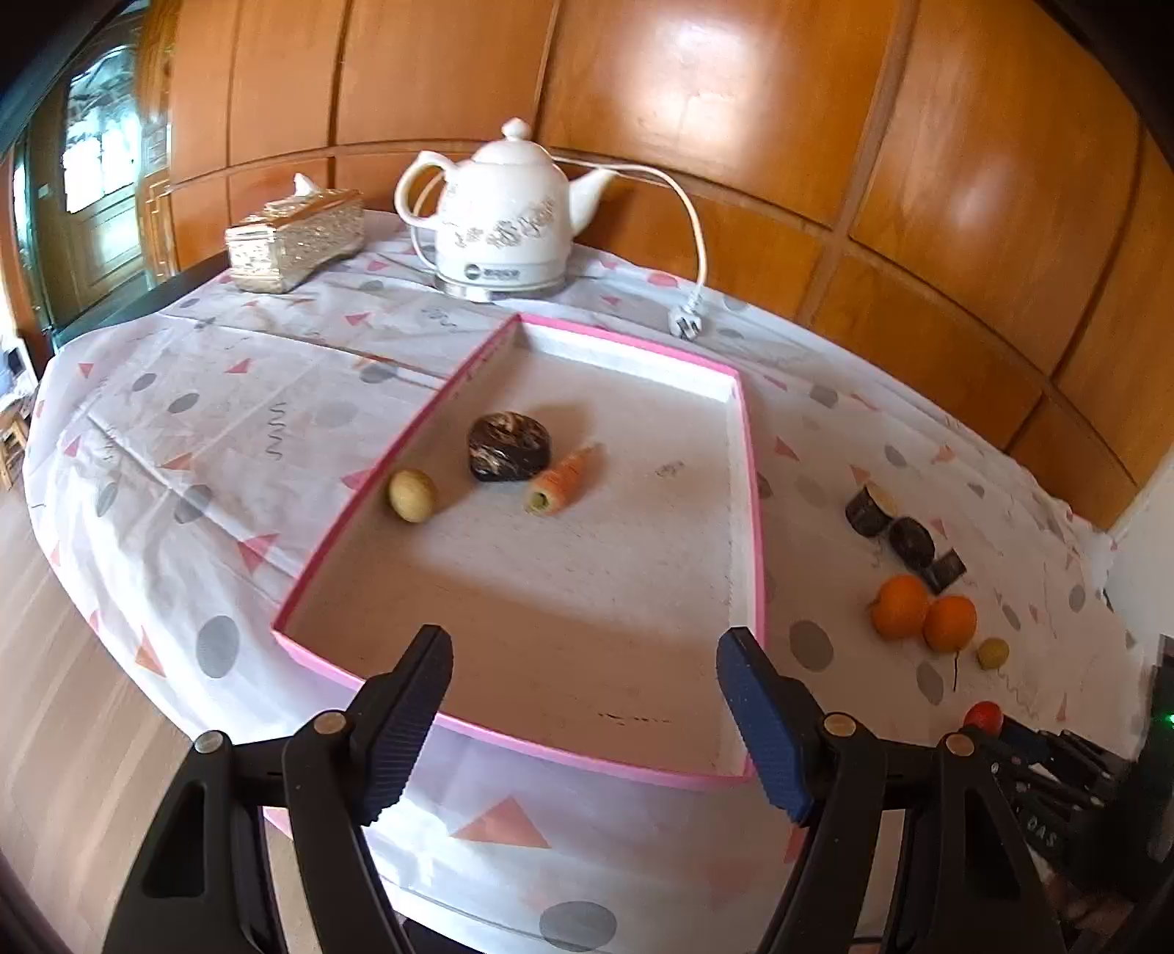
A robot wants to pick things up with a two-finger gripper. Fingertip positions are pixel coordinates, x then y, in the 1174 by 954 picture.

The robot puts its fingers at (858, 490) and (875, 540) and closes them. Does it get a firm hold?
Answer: Yes

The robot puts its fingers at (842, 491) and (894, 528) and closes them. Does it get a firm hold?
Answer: Yes

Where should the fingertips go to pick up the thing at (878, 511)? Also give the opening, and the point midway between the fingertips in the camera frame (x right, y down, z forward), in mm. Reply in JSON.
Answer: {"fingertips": [[842, 490], [894, 539]], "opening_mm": 56, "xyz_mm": [212, 3, 288]}

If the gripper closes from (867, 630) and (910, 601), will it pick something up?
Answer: Yes

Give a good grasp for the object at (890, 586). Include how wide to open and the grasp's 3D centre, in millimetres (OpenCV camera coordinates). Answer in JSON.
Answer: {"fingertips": [[864, 580], [917, 654]], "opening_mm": 60, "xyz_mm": [188, 64, 222]}

